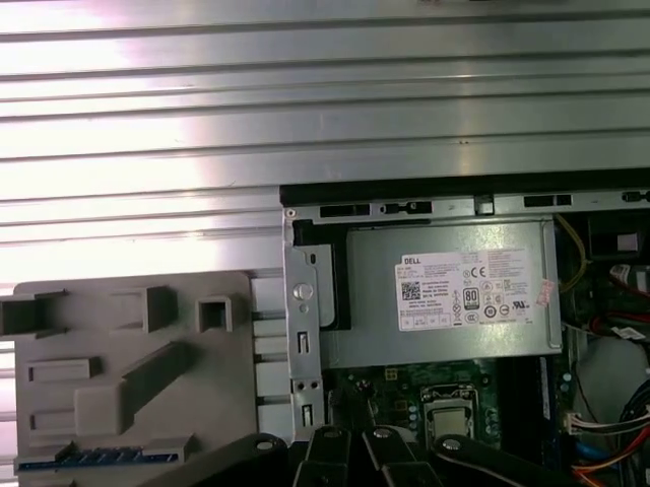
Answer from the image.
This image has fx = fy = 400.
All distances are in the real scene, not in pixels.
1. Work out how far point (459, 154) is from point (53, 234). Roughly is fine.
Approx. 0.39 m
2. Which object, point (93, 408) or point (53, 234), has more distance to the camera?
Point (53, 234)
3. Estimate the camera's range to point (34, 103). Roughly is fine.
Approx. 0.38 m
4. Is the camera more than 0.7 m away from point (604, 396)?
Nope
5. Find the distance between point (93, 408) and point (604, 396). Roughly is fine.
Approx. 0.43 m
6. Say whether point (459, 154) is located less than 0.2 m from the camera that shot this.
Nope
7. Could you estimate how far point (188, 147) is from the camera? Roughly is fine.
Approx. 0.38 m
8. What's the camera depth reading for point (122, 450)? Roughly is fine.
Approx. 0.36 m
